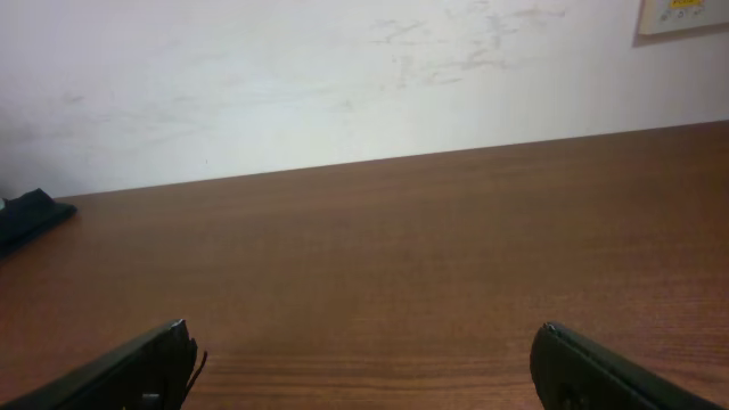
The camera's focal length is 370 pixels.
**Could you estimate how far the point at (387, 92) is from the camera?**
0.569 metres

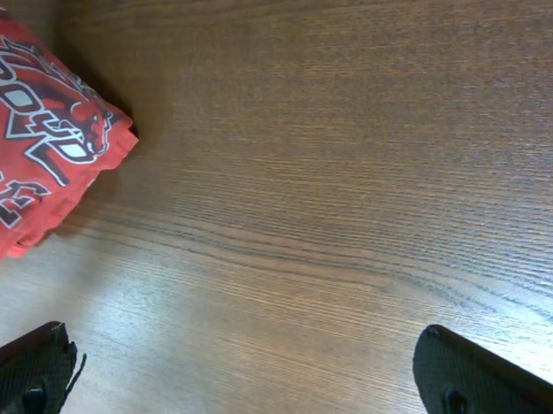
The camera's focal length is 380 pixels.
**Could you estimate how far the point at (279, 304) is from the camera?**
0.281 metres

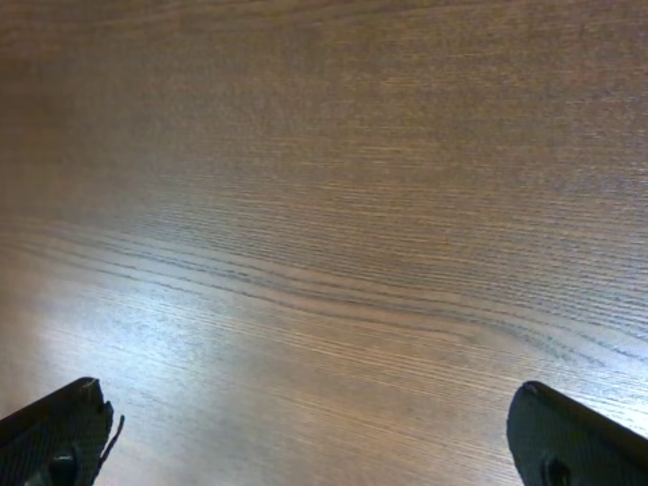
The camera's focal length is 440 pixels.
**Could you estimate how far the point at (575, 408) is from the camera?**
0.079 metres

